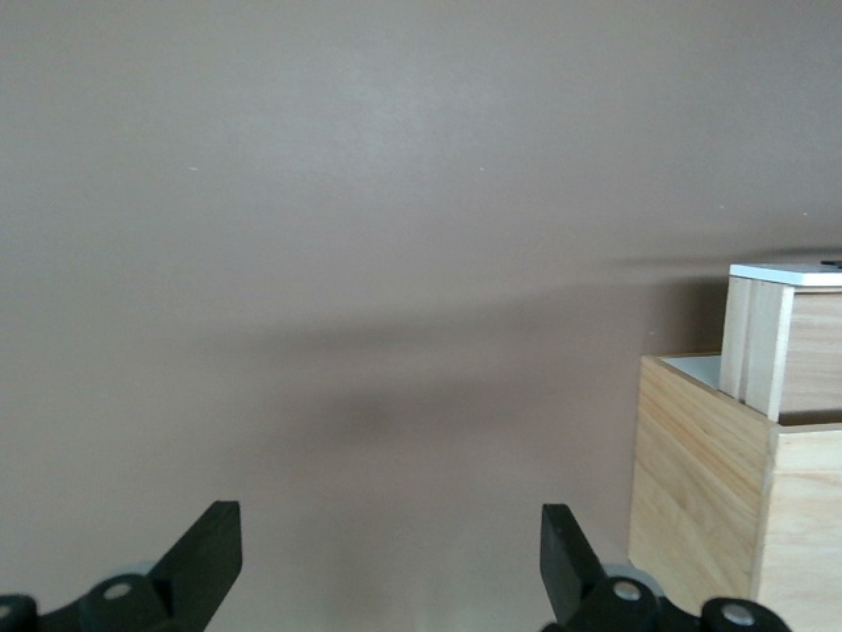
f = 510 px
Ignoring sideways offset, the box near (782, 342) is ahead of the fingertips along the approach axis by 8.7 in.
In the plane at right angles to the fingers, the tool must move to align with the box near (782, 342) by 11.0 in to the right and 1.1 in up.
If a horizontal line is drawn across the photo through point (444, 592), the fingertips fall above it.
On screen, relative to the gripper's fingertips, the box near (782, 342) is higher.
